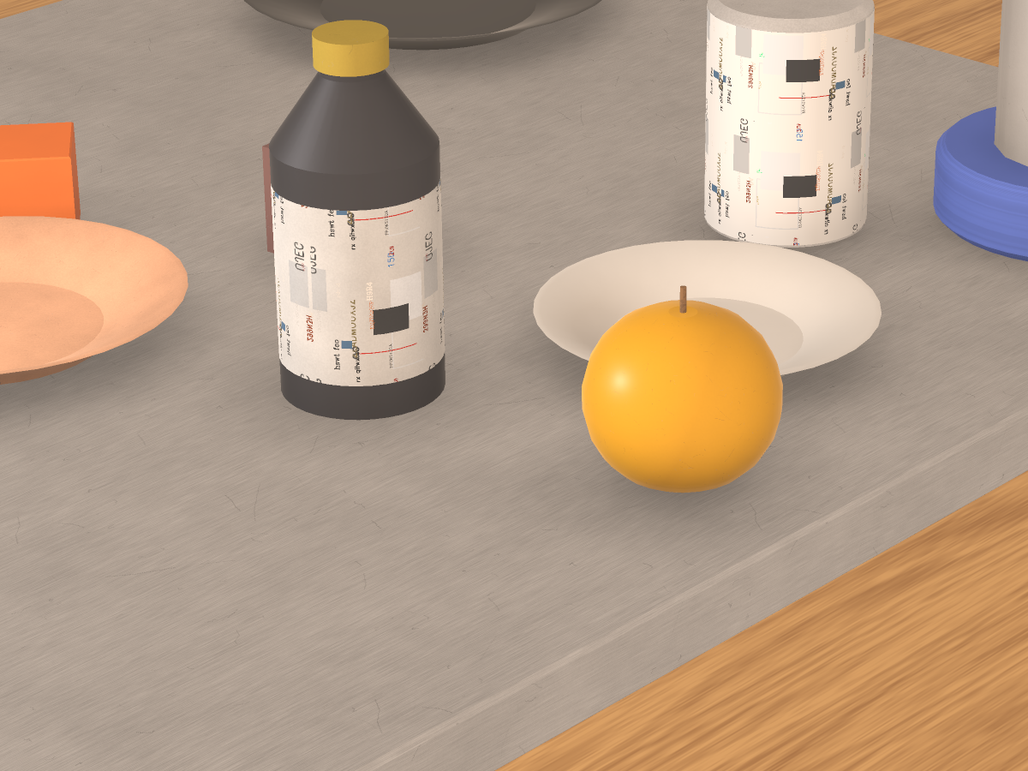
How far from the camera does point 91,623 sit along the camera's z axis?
111.4 cm

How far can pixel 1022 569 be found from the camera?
282.8 centimetres

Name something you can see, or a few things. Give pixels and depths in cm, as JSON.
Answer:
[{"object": "plate", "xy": [727, 274], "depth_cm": 136.2}]

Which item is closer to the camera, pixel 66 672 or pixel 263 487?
pixel 66 672

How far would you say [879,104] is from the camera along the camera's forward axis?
1.582 m

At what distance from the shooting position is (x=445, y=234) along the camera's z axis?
143.5cm

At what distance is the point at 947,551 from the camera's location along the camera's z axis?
2.860 meters

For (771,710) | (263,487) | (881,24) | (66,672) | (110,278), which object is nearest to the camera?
(66,672)

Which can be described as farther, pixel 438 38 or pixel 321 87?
pixel 438 38

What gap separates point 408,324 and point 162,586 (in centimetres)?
17.1

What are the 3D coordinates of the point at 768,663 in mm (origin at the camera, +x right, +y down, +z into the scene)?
(217, 238, 2683)

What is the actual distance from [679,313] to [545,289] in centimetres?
16.2

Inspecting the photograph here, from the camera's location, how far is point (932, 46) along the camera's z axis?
13.502 ft

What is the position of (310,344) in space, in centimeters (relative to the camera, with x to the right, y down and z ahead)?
(-8.1, -1.6, 125.2)

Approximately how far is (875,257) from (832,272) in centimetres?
6.3

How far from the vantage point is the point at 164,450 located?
1238 mm

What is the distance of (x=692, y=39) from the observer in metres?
1.675

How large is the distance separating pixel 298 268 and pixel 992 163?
1.145 feet
